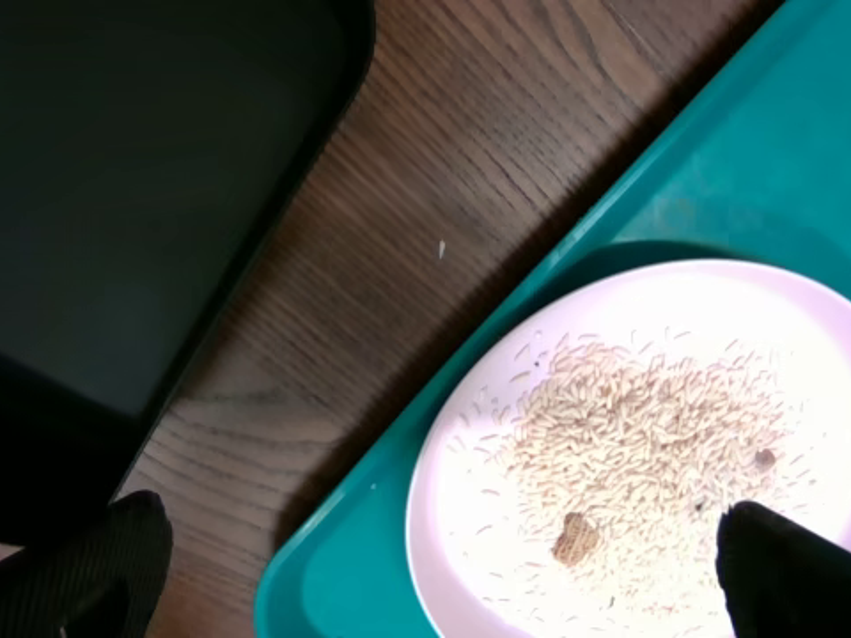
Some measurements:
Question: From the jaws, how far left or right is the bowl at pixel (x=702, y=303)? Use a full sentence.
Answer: The sideways correction needed to align the end effector with the bowl at pixel (x=702, y=303) is 3.3 inches to the right.

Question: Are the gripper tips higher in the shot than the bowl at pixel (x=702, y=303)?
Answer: No.

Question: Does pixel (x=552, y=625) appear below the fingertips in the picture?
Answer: Yes.

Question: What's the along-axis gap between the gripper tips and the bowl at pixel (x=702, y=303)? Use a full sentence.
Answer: The approach depth from the fingertips to the bowl at pixel (x=702, y=303) is about 4.0 inches.

